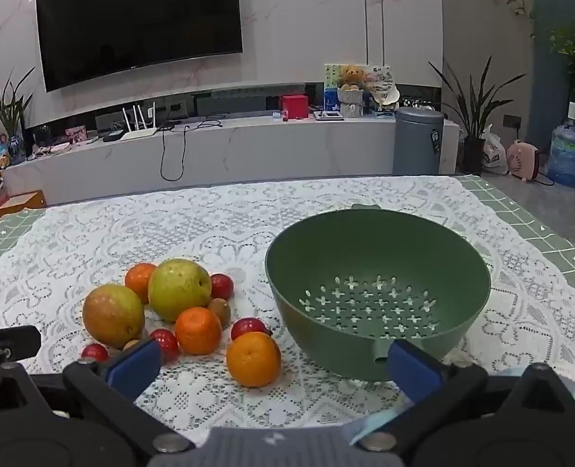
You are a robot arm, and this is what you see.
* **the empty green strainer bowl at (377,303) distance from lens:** 367 millimetres.
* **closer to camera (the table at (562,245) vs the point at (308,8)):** The table at (562,245).
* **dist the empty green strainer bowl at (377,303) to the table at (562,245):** 374 millimetres.
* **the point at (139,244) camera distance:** 504 millimetres.
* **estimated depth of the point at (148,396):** 266 millimetres.
